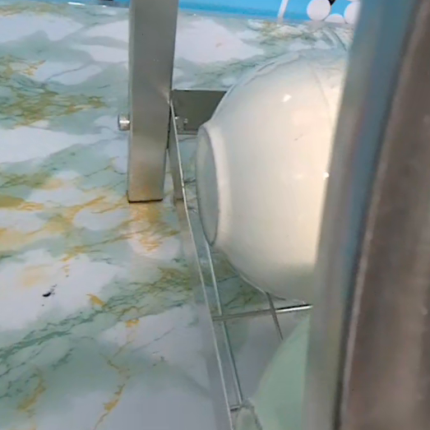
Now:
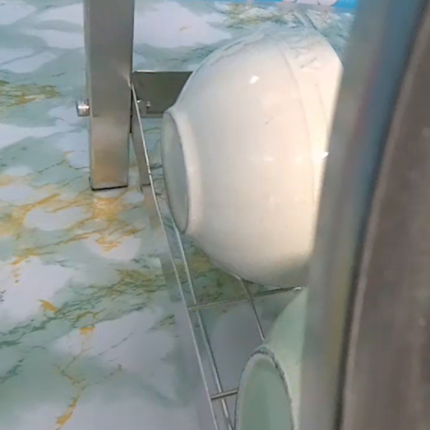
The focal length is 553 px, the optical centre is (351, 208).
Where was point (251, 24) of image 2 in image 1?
[282, 41]
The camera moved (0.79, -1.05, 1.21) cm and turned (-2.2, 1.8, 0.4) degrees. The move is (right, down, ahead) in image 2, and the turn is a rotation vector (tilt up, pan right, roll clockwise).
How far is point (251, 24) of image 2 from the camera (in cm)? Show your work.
In image 1: (282, 41)
Lens distortion: small, but non-square pixels can throw off triangulation
Estimated depth ~ 49.1 cm
